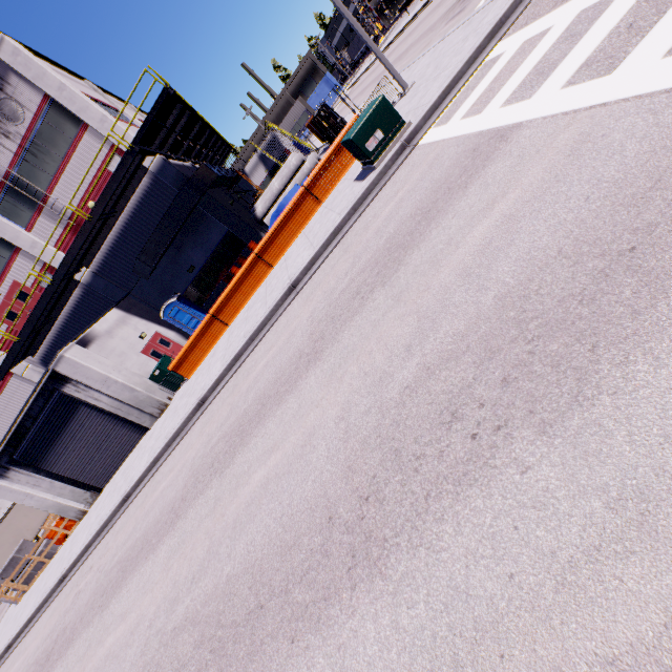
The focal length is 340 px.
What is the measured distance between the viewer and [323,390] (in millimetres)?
5402

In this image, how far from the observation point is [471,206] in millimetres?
4953

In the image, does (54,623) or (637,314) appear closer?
(637,314)

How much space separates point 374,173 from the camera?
945 centimetres

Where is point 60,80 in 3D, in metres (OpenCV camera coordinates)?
(-13.47, -12.50, 16.42)

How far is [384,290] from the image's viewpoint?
5660mm

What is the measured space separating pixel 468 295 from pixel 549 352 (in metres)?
1.33

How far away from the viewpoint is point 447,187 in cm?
595

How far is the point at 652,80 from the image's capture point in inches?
138

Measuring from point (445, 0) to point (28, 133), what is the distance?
25.1m

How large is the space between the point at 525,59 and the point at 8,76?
22.9m

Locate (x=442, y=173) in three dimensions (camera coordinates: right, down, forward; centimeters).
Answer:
(205, -312, 646)

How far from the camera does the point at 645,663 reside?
5.07ft

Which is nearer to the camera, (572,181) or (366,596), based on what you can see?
(366,596)

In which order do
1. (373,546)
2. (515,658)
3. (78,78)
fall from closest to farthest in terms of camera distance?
(515,658) < (373,546) < (78,78)

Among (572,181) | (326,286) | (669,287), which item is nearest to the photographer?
(669,287)

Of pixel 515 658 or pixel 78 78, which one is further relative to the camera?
pixel 78 78

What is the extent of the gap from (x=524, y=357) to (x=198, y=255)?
21.6m

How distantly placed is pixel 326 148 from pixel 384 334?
27836 mm

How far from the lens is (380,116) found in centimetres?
916

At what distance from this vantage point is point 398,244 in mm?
6262

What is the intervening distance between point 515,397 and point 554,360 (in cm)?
42

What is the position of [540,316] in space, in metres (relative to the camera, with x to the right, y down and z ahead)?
(1.83, -0.17, 3.00)
